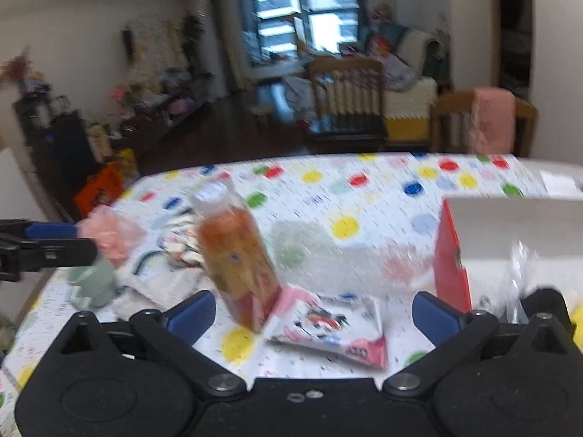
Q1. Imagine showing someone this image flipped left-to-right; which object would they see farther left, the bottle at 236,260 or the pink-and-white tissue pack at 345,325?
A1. The pink-and-white tissue pack.

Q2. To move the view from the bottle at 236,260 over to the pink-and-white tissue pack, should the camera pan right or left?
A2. Right.

